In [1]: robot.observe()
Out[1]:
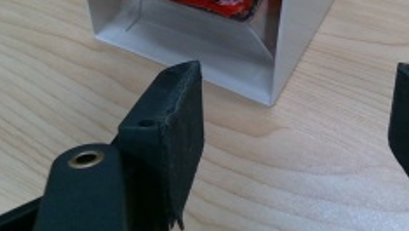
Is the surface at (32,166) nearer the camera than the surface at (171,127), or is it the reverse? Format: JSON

{"value": "surface at (171,127)"}

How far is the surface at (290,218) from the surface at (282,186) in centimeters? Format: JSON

{"value_cm": 1.6}

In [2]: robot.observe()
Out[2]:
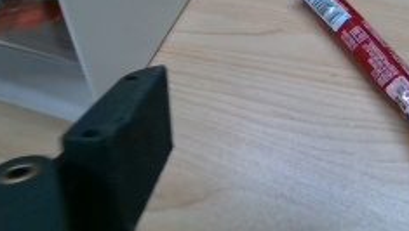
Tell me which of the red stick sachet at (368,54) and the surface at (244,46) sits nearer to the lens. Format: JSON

{"value": "red stick sachet at (368,54)"}

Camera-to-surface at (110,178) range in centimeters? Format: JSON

{"value_cm": 7.4}

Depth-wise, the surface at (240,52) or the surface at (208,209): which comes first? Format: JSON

{"value": "surface at (208,209)"}

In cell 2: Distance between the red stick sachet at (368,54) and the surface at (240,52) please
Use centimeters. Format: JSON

{"value_cm": 6.8}

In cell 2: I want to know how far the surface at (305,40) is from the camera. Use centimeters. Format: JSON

{"value_cm": 20.2}

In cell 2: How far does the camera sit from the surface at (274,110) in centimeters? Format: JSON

{"value_cm": 18.3}

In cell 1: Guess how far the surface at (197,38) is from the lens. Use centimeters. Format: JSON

{"value_cm": 25.6}

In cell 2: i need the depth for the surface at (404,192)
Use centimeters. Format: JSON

{"value_cm": 15.0}

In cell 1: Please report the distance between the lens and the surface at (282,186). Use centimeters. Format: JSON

{"value_cm": 19.2}

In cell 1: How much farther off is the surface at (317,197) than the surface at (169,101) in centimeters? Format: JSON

{"value_cm": 10.1}

